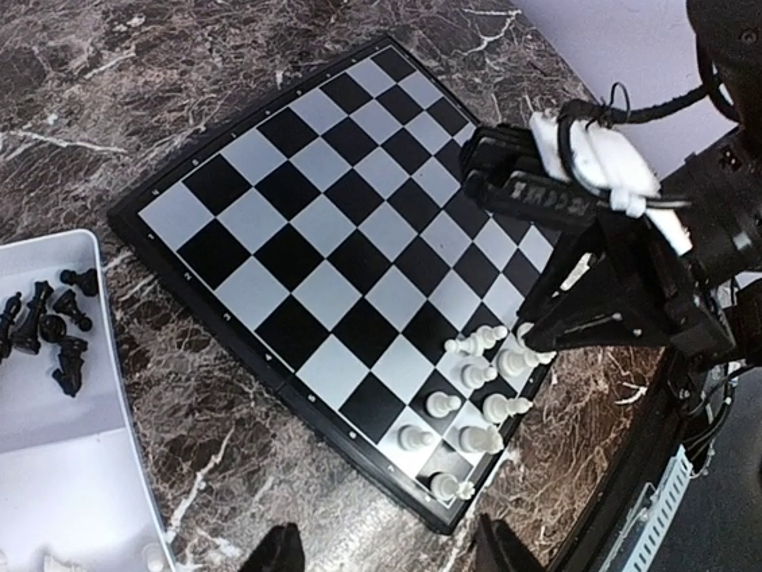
Getting the TCP in line with the board at (318, 235) takes 40 mm left and 9 mm up.
In the gripper's forward direction, the gap from the tips to the board at (318, 235) measures 209 mm.
Centering the tool tip on the white pawn at (414, 439) calls for a sideways translation of 18 mm right.
Distance from the fingertips to the white divided tray at (53, 482): 205 mm.
The remaining forward travel before the fingers are even with the white pawn at (414, 439) is 141 mm.
